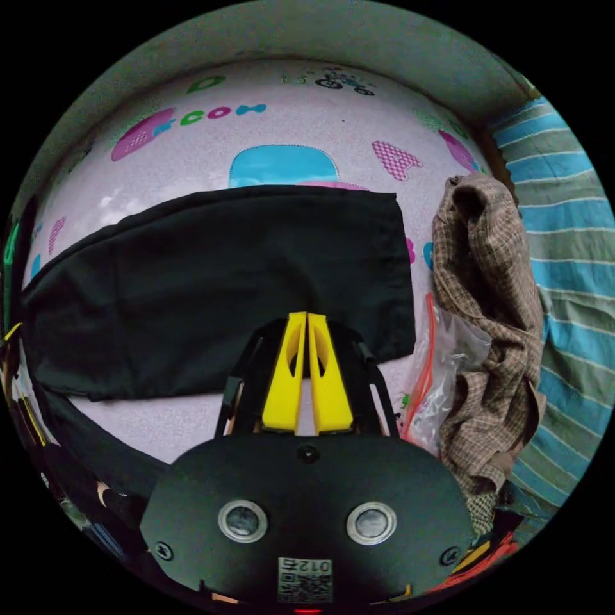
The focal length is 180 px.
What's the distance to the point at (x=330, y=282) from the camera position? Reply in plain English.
I'd estimate 189 mm.
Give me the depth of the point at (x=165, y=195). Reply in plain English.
155 mm or so.
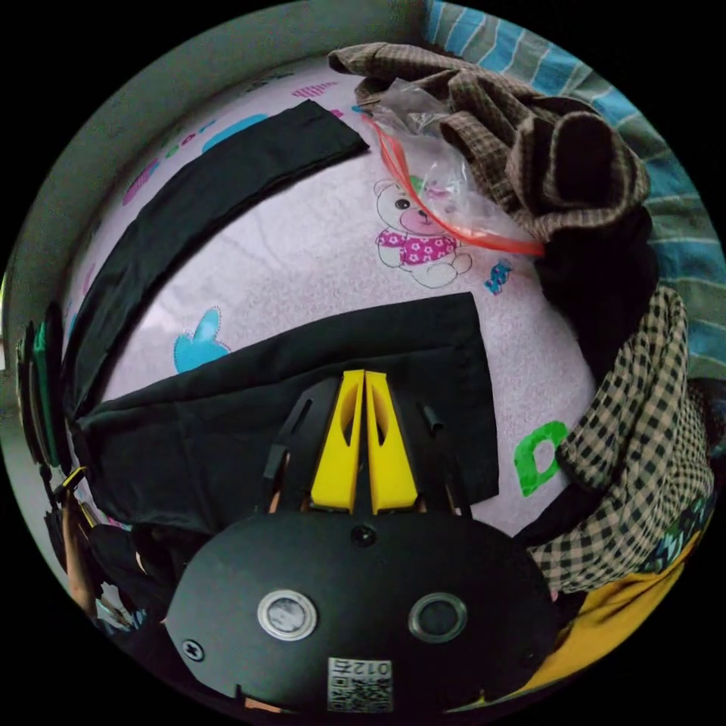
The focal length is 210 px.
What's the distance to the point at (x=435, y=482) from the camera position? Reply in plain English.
I'd estimate 62 mm.
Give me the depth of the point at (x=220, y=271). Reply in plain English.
182 mm or so.
